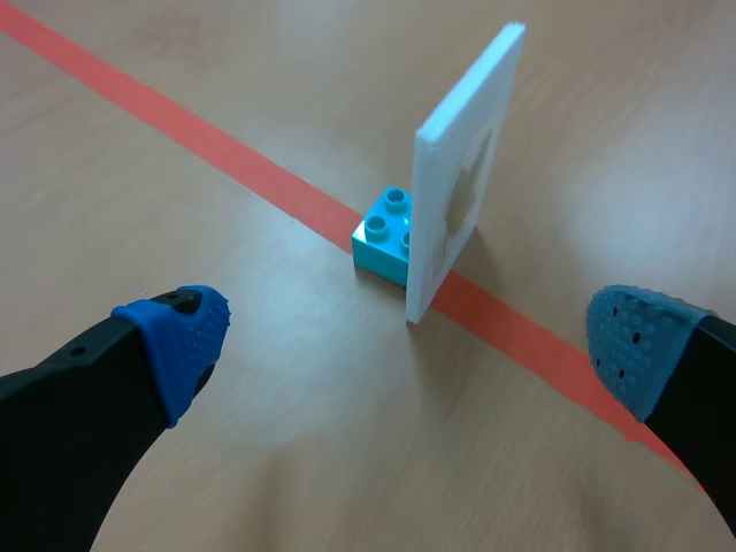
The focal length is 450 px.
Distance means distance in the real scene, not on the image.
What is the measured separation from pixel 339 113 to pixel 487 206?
3.38 inches

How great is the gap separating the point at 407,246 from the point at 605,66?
17.3cm

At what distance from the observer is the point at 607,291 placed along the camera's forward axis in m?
0.100

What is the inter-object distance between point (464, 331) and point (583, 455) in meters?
0.058

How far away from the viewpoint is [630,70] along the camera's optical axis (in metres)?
0.239

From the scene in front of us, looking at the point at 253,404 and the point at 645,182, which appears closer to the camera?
the point at 253,404

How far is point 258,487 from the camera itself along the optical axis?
0.146 meters

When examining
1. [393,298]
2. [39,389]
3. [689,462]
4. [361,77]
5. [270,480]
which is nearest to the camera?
[39,389]

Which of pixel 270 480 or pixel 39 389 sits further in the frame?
pixel 270 480

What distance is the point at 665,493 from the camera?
0.483 feet

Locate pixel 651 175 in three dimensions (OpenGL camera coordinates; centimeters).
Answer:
(13.0, 5.1, -20.8)

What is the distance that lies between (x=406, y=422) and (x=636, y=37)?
251 mm

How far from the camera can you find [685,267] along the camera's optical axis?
186 mm

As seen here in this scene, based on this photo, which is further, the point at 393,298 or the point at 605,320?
the point at 393,298

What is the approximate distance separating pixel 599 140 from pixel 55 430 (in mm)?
236

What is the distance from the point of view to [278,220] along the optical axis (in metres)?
0.193

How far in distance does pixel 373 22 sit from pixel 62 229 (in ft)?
0.631

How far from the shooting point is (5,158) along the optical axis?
20.5 cm

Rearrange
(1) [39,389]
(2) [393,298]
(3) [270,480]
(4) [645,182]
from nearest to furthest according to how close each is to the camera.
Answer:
(1) [39,389]
(3) [270,480]
(2) [393,298]
(4) [645,182]

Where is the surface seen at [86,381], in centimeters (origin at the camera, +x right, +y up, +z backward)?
(-4.5, -1.5, -7.1)

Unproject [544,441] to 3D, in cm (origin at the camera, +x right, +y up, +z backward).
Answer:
(5.9, -5.4, -15.4)

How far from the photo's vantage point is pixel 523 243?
0.624 feet

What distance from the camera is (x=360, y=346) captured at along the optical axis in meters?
0.168
